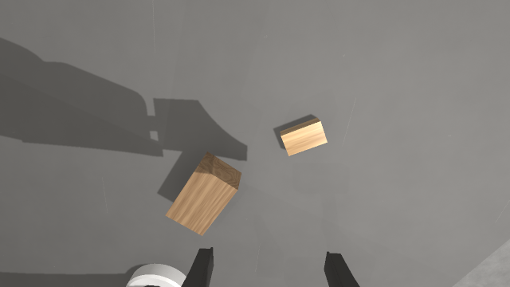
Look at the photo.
Operator: the move, not forward, that aims the claw at the block at 304,136 (inches)? Return JSON. Count right and up as positive.
Robot: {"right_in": 1.5, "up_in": 1.9}
Operator: Give the sideways, vertical and forward/back distances from the fingertips to the spot at pixel 355,73. In inches, please. Return JSON. Positive means right and up and forward.
Robot: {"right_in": 3.4, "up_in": 4.2, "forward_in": 4.6}
Operator: My camera shows the spot at pixel 41,112; should I move up or down in this frame to point straight at it? Return JSON.
Robot: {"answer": "up"}
